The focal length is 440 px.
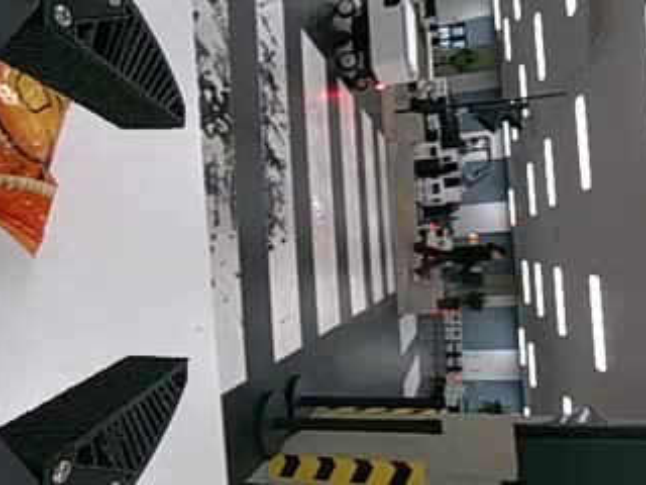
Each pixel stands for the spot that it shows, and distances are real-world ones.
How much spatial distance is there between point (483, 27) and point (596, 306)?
997.2 cm

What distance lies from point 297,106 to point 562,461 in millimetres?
2544

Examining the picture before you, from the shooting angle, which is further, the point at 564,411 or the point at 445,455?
the point at 564,411

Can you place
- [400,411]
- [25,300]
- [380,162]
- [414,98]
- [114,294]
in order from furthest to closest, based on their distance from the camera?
1. [414,98]
2. [380,162]
3. [400,411]
4. [114,294]
5. [25,300]

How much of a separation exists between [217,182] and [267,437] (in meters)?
1.291

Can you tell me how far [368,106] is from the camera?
5413mm

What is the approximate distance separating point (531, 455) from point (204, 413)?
3.867 ft

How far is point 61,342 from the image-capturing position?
355mm

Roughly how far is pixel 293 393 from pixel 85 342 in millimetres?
2359

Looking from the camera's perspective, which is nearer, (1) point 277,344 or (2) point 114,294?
(2) point 114,294

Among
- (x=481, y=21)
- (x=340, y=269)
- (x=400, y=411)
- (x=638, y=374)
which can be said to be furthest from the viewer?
(x=481, y=21)

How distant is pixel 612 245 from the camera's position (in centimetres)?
483.2

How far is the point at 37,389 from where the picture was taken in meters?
0.333

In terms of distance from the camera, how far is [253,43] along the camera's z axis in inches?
96.50

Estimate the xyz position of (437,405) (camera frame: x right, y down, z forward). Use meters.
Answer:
(0.639, 0.909, 2.415)

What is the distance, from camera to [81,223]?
1.253ft

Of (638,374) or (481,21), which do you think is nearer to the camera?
(638,374)

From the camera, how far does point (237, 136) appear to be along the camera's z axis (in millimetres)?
2196

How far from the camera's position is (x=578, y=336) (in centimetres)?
661.6

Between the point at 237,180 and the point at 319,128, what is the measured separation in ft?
4.847

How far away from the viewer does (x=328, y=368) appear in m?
3.280

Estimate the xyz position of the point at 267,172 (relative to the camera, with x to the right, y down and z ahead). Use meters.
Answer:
(-0.310, -0.396, 2.510)

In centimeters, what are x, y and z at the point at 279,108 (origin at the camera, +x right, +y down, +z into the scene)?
(-26.6, -83.7, 274.6)
